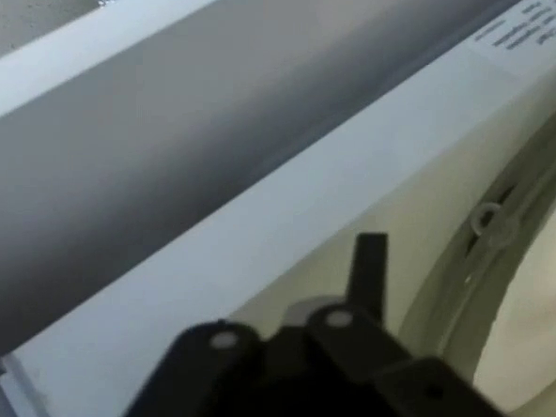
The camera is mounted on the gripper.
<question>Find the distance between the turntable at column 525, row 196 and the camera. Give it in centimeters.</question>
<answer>23.2 centimeters</answer>
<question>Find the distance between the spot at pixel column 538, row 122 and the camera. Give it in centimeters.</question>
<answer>21.8 centimeters</answer>
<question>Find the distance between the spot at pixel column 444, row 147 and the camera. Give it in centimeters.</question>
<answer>19.3 centimeters</answer>
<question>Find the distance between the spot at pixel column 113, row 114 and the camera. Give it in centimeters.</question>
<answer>17.6 centimeters</answer>
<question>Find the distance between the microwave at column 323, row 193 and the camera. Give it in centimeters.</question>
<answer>19.1 centimeters</answer>
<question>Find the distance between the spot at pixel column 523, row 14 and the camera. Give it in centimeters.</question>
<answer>21.8 centimeters</answer>
